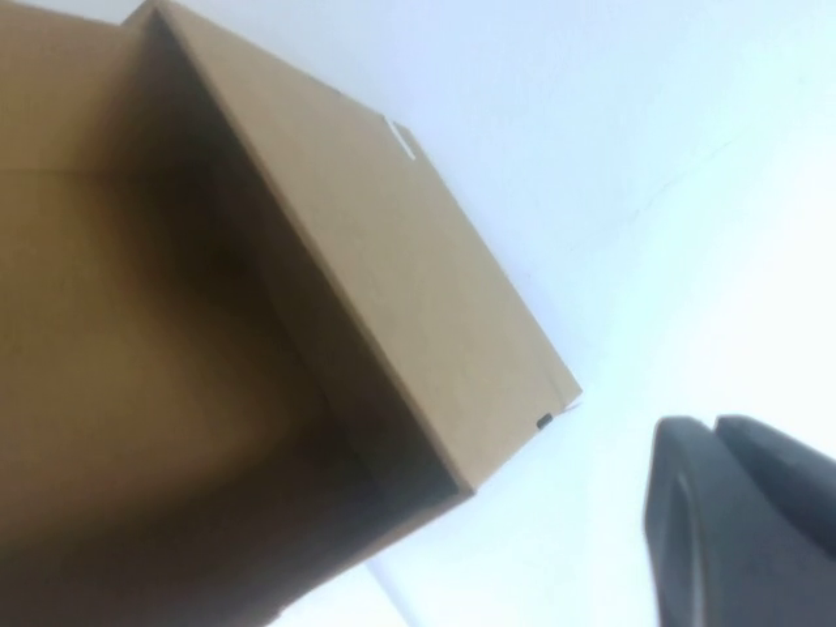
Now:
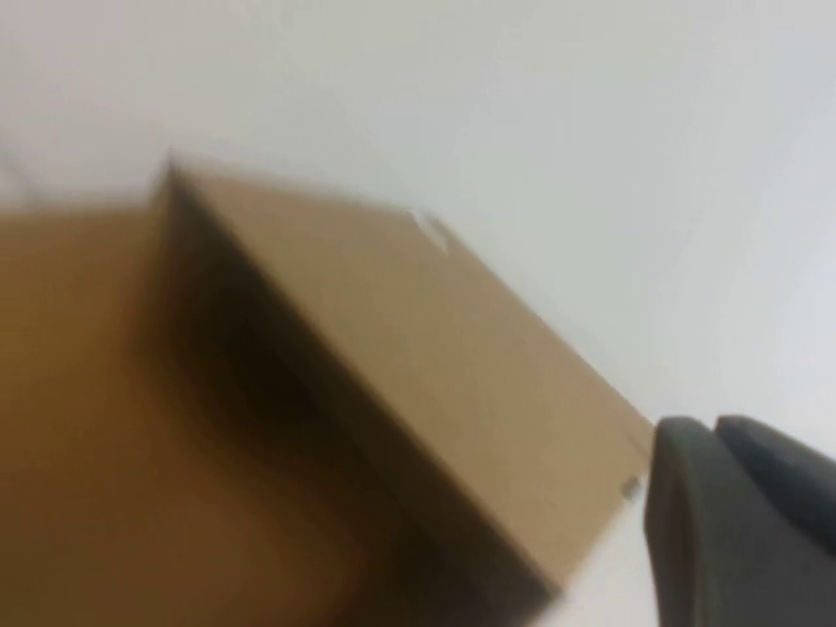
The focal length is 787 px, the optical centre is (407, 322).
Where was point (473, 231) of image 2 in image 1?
[443, 151]
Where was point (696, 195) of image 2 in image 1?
[669, 163]
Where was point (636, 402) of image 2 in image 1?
[562, 353]
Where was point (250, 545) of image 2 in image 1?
[160, 411]
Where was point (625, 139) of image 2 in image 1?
[615, 90]
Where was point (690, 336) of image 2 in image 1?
[628, 300]
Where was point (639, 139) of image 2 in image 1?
[629, 93]
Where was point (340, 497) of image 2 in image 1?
[259, 384]
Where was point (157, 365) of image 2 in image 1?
[93, 209]
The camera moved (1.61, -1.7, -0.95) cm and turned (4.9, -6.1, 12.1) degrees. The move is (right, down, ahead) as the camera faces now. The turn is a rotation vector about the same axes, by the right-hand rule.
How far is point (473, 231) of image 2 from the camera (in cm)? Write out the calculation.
In image 1: (443, 151)
Lens distortion: small
With the camera's turn undone = (443, 151) rotated by (-4.9, 6.1, -12.1) degrees = (496, 206)
Shift in y = 206 - 231 = -25 px
Pixels from centre = 206 - 322 = -116 px
Depth = (focal length × move down - pixels from centre × move ahead) / shift = (787 × (-1.7) - (-116) × (-0.95)) / (-25) = (-1337.9 - 110.2) / (-25) = -1448.1 / (-25) = 57.9 cm
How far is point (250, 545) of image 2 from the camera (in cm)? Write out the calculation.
In image 1: (160, 411)
Lens distortion: small
With the camera's turn undone = (160, 411) rotated by (-4.9, 6.1, -12.1) degrees = (276, 517)
Shift in y = 517 - 545 = -28 px
Pixels from centre = 517 - 322 = 195 px
Depth = (focal length × move down - pixels from centre × move ahead) / shift = (787 × (-1.7) - 195 × (-0.95)) / (-28) = (-1337.9 - (-185.25)) / (-28) = -1152.65 / (-28) = 41.2 cm
